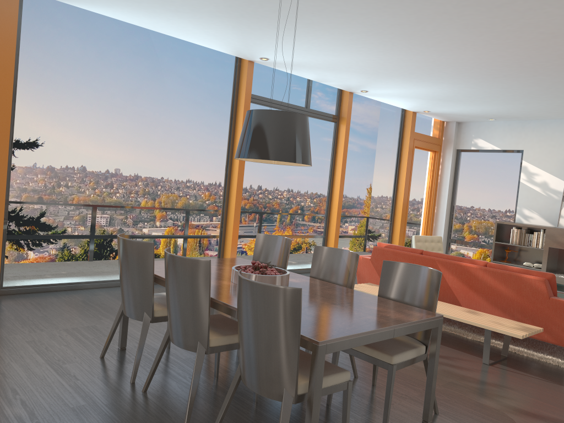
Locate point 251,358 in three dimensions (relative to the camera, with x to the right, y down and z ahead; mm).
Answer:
(-154, 760, 2457)

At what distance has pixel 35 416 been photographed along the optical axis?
2.78 meters

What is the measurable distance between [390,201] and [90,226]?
6020mm

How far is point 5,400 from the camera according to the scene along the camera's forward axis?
2.94m

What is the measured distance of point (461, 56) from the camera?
573 cm

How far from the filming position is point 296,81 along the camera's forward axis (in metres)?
7.78

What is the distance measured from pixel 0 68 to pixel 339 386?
4.47 m

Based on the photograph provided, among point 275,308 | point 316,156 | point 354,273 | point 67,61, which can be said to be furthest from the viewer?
point 316,156

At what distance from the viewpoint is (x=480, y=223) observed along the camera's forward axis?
10138 mm

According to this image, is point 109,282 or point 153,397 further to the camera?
point 109,282

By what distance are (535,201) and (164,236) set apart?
699cm

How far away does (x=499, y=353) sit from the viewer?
15.8 ft

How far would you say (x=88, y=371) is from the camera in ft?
11.4

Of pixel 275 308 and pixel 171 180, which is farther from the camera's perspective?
pixel 171 180

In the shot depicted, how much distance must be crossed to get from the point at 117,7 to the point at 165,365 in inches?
147

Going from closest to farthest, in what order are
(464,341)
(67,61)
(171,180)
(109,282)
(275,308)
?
1. (275,308)
2. (464,341)
3. (67,61)
4. (109,282)
5. (171,180)

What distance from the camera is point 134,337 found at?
4252 millimetres

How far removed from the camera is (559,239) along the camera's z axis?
833 cm

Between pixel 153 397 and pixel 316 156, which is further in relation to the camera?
pixel 316 156

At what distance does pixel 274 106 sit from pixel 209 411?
17.3ft

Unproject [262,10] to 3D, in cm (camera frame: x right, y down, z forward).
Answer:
(-19, -195, 483)

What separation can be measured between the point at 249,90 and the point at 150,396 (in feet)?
15.6

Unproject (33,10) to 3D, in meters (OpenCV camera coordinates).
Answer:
(-2.62, -2.08, 5.16)
